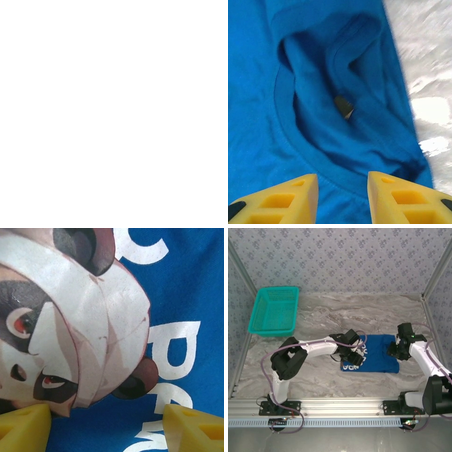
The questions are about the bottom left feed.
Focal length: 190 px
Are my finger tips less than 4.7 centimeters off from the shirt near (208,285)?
no
